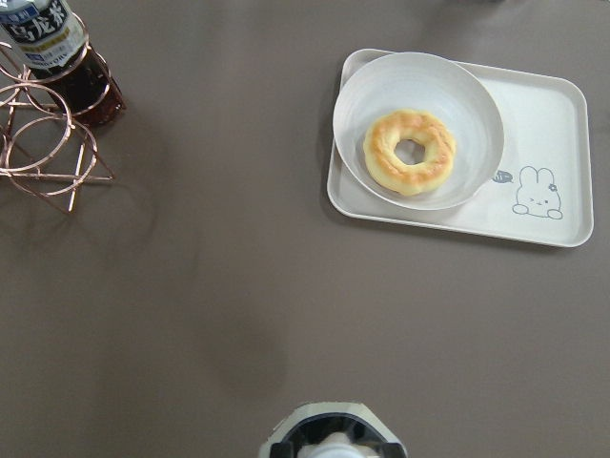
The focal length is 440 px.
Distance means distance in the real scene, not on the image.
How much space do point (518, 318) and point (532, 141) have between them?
0.218 m

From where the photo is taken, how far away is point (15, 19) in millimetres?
346

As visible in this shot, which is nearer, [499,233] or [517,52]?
[499,233]

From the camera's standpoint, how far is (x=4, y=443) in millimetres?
418

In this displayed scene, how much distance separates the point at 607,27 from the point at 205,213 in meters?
0.594

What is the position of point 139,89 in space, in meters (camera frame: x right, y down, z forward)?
(-0.198, -0.170, 0.530)

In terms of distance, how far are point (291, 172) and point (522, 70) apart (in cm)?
33.4

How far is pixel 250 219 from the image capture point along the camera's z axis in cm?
49.3

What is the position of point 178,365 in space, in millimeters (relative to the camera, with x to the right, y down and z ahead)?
(-128, 135, 447)

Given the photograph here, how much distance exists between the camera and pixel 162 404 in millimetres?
436

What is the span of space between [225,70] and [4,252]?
32.1cm

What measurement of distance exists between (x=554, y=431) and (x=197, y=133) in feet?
1.646

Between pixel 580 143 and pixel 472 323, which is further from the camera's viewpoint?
pixel 580 143

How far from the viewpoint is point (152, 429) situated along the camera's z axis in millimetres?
429

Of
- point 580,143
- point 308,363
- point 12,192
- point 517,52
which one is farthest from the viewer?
point 517,52

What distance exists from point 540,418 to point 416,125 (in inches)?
13.28

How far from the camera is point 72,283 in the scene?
46.3cm

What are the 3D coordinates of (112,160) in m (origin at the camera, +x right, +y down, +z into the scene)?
(-0.218, -0.080, 0.503)

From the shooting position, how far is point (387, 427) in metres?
0.436

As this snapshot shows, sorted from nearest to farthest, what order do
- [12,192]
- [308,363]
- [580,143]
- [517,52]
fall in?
[308,363], [12,192], [580,143], [517,52]

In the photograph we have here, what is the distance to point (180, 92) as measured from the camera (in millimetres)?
532

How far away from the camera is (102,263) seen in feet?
1.543

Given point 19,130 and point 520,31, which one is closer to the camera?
point 19,130
